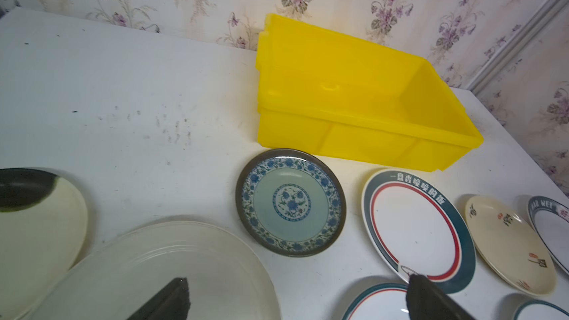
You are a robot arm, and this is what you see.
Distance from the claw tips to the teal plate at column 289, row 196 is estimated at 9 inches.
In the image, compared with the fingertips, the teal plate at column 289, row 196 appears higher.
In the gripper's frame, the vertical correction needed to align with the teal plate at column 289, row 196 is 4 inches down.
